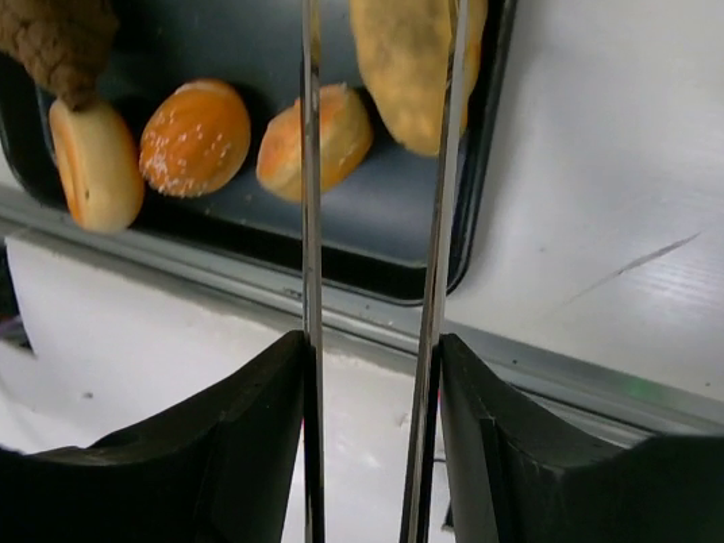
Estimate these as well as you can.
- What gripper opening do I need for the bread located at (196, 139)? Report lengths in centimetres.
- 6.0 centimetres
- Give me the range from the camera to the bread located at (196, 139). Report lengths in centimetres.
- 28.8 centimetres
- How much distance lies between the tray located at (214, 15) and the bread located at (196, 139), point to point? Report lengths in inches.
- 2.9 inches
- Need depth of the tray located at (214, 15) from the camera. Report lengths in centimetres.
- 29.9 centimetres
